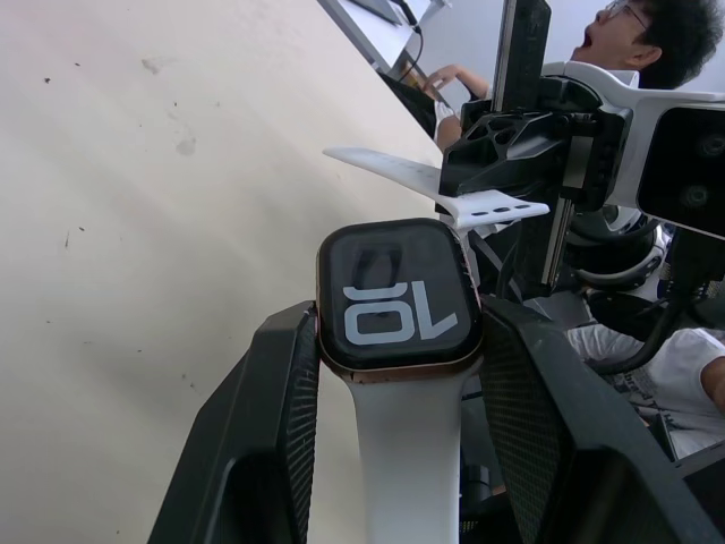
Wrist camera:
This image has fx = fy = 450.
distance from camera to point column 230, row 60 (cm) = 27
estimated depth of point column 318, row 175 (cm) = 28
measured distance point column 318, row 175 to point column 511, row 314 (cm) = 21
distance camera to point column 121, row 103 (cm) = 19
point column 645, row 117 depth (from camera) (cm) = 16
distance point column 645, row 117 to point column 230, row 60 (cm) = 22
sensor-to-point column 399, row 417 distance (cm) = 9
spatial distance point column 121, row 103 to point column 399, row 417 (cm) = 18
